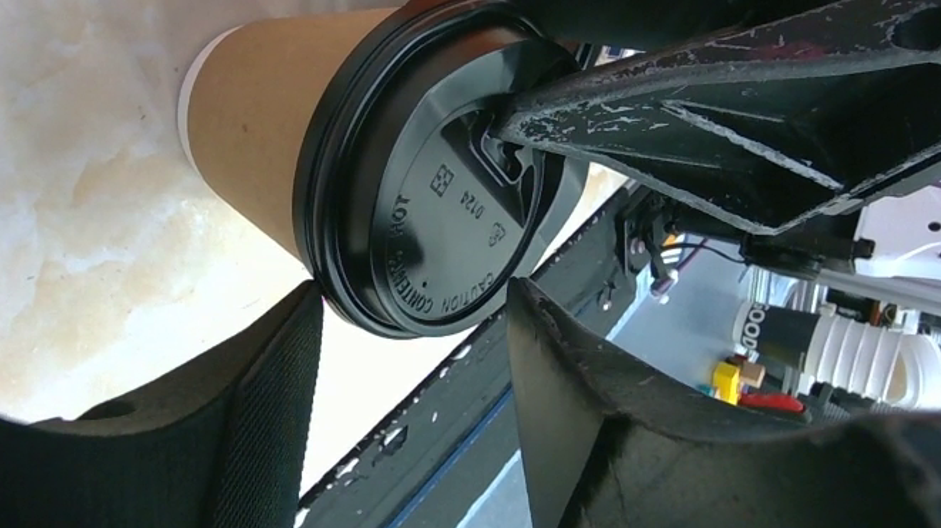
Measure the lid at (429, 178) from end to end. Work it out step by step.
Actual size ≈ 7.6 cm
Edges: (336, 308), (535, 30)
Size in the image = √((535 − 336)² + (308 − 30)²) = 342 px
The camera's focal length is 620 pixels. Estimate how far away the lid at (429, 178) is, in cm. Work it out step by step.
Depth = focal length × actual size ÷ size in the image = 620 × 7.6 ÷ 342 = 13.8 cm
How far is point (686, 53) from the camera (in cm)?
12.4
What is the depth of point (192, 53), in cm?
19.7
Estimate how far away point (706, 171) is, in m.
0.157
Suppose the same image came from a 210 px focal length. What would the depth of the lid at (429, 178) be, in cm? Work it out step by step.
Depth = focal length × actual size ÷ size in the image = 210 × 7.6 ÷ 342 = 4.7 cm
